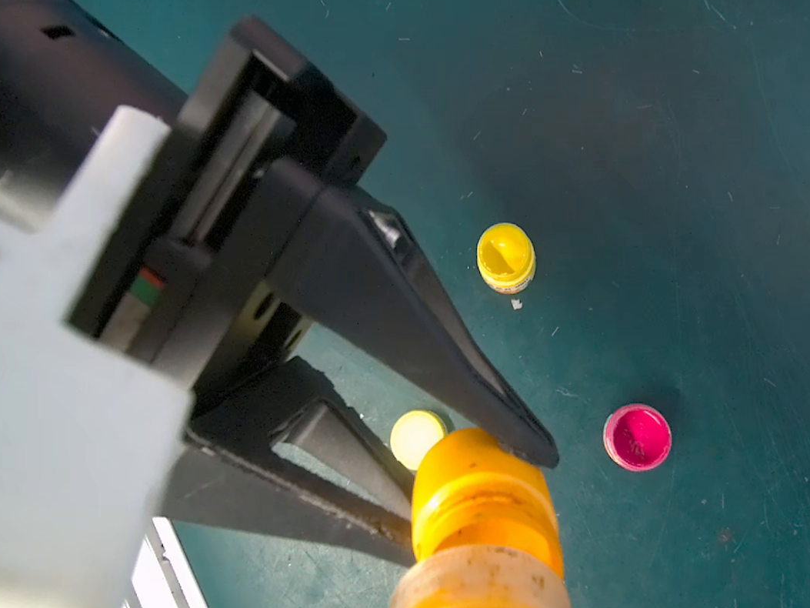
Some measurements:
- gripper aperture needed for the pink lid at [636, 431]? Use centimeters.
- Looks like 3.5 cm.
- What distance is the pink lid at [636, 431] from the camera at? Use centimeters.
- The depth is 28.5 cm.
